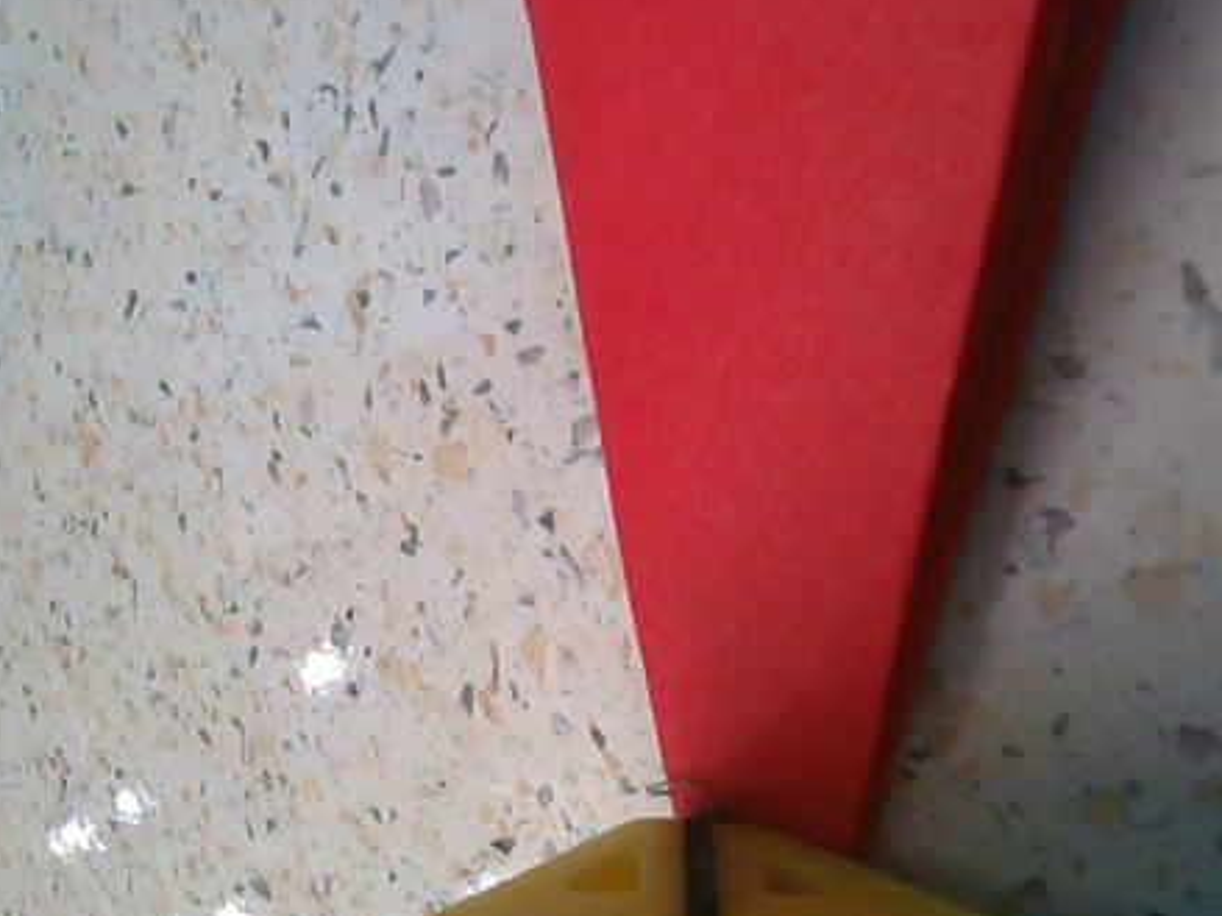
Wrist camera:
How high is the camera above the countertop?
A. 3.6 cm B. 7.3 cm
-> B
